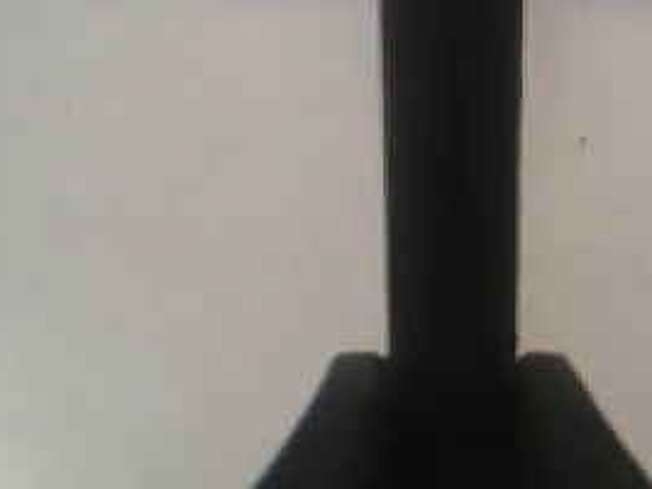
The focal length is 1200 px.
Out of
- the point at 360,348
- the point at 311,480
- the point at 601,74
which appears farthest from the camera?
the point at 360,348

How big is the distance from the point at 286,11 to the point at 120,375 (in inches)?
2.85

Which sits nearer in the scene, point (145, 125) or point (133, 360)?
point (145, 125)

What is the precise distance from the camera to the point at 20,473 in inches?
8.42

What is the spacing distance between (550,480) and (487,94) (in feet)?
0.10

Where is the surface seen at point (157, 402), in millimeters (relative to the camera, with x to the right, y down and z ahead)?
(-27, 25, 204)

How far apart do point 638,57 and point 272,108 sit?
0.05 metres

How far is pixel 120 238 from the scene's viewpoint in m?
0.18

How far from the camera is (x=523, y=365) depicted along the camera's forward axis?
0.367ft

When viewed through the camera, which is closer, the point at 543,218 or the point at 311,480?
the point at 311,480

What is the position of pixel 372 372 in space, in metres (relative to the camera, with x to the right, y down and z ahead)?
(0.004, 0.012, 0.112)

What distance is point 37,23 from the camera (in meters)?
0.16

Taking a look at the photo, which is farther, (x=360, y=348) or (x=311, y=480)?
(x=360, y=348)

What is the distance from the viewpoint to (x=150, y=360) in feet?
0.65

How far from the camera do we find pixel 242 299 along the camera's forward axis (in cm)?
19.0

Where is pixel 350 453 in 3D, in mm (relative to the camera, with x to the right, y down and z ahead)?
(2, 16, 97)

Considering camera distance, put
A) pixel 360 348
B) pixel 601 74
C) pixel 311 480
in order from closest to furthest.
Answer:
1. pixel 311 480
2. pixel 601 74
3. pixel 360 348

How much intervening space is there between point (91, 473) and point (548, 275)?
8.6 centimetres

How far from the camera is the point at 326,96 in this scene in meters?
0.17

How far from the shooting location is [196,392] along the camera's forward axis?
203 mm

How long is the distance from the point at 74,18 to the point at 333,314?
6.3 centimetres

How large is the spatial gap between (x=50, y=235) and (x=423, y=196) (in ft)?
0.30

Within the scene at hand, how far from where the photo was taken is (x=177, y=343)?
0.641ft
